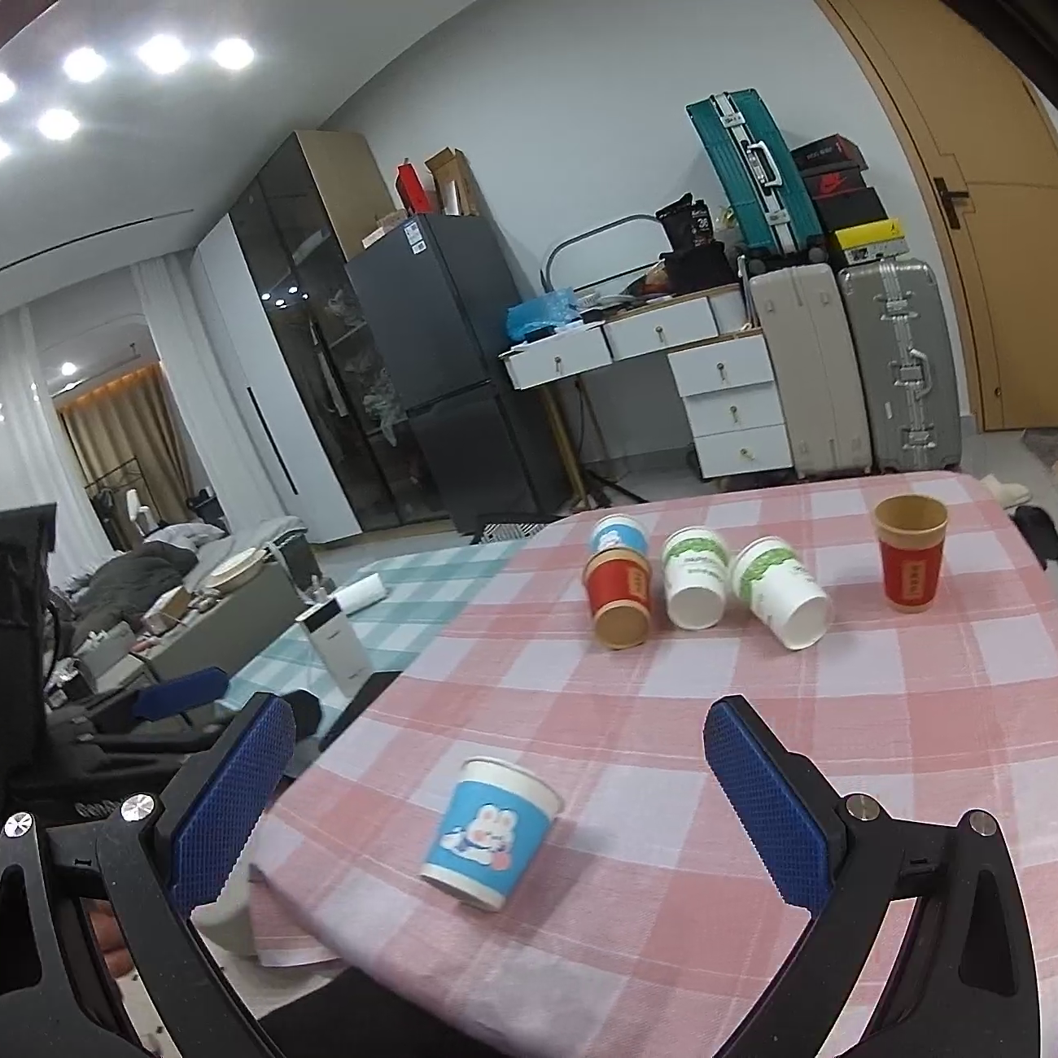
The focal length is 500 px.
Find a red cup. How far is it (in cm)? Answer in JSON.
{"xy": [618, 578], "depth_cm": 47.4}
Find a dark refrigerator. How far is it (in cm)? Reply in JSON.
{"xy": [437, 291], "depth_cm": 185.1}
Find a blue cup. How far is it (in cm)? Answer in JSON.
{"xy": [500, 813], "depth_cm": 27.3}
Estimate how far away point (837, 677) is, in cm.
31.6
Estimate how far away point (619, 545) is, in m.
0.54
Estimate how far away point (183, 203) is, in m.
2.00
